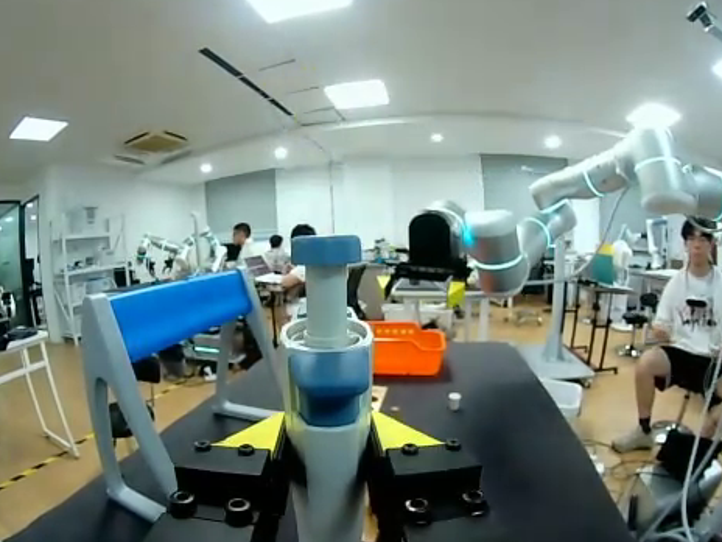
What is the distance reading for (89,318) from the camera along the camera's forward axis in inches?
8.71

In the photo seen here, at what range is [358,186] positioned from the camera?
552.2 cm

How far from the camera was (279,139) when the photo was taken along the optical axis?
4156 millimetres

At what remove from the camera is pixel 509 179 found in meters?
5.221

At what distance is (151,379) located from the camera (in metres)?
1.267

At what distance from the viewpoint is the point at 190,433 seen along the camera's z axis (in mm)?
451

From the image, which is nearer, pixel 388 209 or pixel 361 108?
pixel 361 108

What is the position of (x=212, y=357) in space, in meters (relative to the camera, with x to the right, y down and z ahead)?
(-1.305, 0.761, 2.641)

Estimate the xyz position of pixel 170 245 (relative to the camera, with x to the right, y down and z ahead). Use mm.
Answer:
(-1713, -255, 2634)

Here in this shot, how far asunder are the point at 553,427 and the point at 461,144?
16.436 ft

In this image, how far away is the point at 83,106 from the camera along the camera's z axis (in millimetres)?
1995

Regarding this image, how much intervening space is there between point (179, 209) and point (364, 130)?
3.917 metres

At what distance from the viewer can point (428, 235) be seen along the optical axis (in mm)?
505

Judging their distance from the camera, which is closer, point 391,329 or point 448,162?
point 391,329

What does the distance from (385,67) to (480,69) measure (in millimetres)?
895

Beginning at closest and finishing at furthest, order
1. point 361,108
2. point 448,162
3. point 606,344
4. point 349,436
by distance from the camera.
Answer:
point 349,436 < point 606,344 < point 361,108 < point 448,162

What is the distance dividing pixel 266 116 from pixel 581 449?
4049mm

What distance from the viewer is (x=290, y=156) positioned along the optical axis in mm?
5068

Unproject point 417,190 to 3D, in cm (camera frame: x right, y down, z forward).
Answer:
(97.6, -135.6, 544.8)

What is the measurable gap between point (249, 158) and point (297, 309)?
3.362 metres

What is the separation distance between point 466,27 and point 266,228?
15.984ft

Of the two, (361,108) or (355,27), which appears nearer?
(355,27)

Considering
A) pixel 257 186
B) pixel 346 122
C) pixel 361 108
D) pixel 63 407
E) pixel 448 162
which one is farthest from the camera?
pixel 257 186
